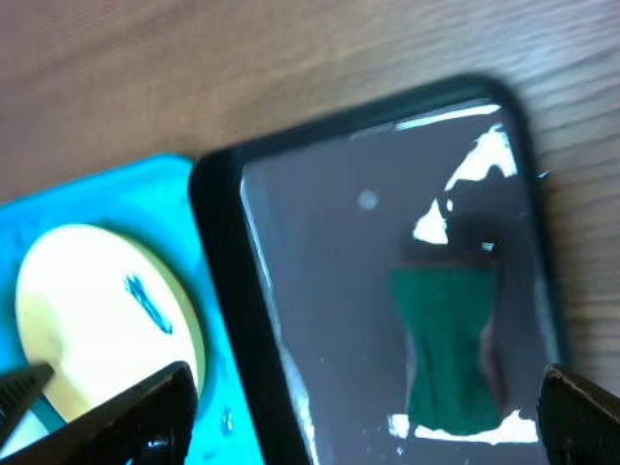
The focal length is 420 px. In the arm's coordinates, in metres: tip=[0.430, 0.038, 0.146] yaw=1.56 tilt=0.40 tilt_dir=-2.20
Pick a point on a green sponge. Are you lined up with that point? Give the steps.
Green sponge: pixel (444, 295)
Spot straight below the gripper: (454, 243)
Offset right in the image ~ -0.002 m
Offset up in the image ~ -0.023 m
Image right, in the arm's axes = (cos(yaw), sin(yaw)) = (cos(1.56), sin(1.56)) = (0.011, 1.000)
Image up, in the arm's axes = (-sin(yaw), cos(yaw)) = (-1.000, 0.011)
Move = offset right * image right + offset up * image up = -0.002 * (0.011, 1.000) + (-0.023) * (-1.000, 0.011) = (0.023, -0.002) m
Goal = tip + move = (0.430, 0.038) + (0.023, -0.002) = (0.453, 0.036) m
Distance to move = sqrt(0.023**2 + (-0.002)**2) = 0.023 m
Lined up (within 0.02 m)? 0.023 >= 0.02, so no
